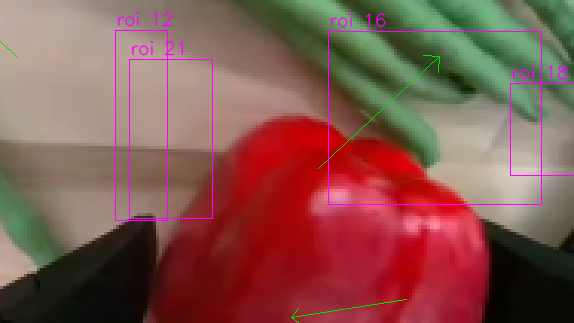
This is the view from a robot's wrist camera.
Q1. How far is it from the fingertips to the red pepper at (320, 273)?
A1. 36 mm

